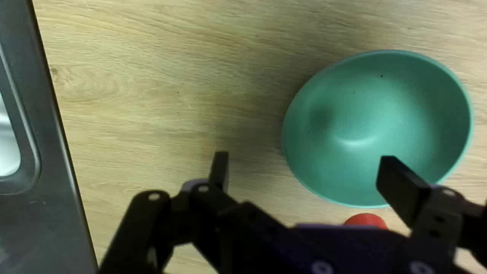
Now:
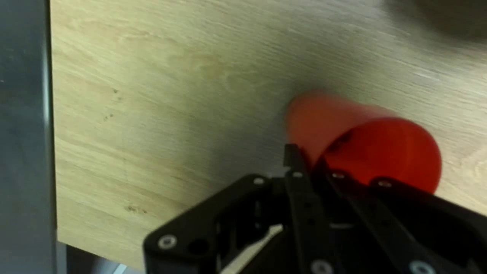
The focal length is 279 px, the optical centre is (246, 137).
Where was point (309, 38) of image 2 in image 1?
[241, 182]
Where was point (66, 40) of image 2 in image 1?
[88, 193]
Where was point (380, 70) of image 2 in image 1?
[291, 195]
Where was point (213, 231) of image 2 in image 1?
on the gripper
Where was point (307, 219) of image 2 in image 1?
on the gripper
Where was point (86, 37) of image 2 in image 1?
[101, 191]
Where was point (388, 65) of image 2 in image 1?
[295, 192]
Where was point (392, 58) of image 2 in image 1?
[296, 188]
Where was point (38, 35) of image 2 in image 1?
[70, 191]
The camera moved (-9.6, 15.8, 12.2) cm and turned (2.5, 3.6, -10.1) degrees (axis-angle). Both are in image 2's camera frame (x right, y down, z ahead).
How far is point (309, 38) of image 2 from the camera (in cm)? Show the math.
In image 1: (241, 182)
Lens distortion: small
Without the rotation = (241, 182) rotated by (-2.5, -3.6, 10.1) degrees = (214, 192)
Disparity in y = 192 - 38 = 154 px
Pixels from centre = 192 - 137 = 55 px
Depth = (focal length * move down - pixels from centre * move ahead) / disparity = (279 * 15.8 - 55 * 12.2) / 154 = (4408.2 - 671) / 154 = 3737.2 / 154 = 24.3 cm
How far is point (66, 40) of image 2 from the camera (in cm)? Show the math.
In image 1: (88, 193)
Lens distortion: small
Without the rotation = (88, 193) rotated by (-2.5, -3.6, 10.1) degrees = (54, 177)
Disparity in y = 177 - 40 = 137 px
Pixels from centre = 177 - 137 = 40 px
Depth = (focal length * move down - pixels from centre * move ahead) / disparity = (279 * 15.8 - 40 * 12.2) / 137 = (4408.2 - 488) / 137 = 3920.2 / 137 = 28.6 cm
